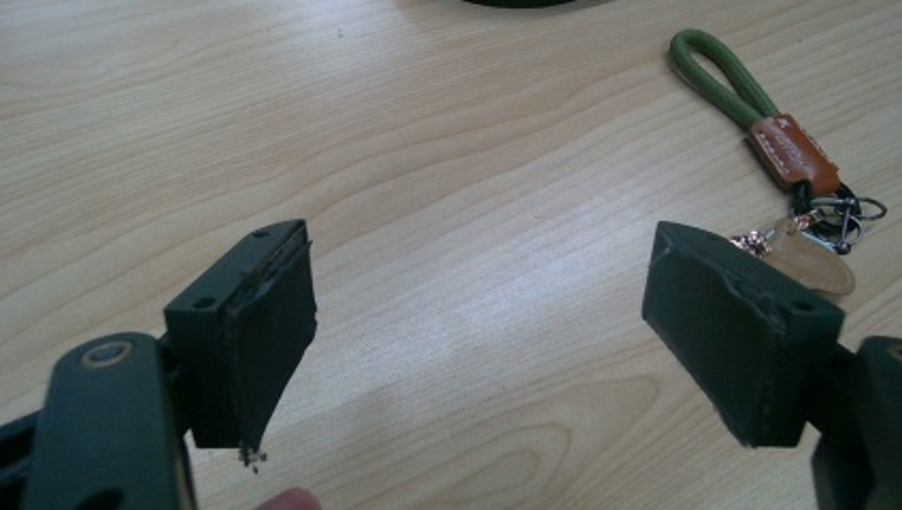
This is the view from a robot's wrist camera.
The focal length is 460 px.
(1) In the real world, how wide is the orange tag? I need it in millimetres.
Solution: 24 millimeters
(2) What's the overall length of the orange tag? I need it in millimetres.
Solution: 41 millimeters
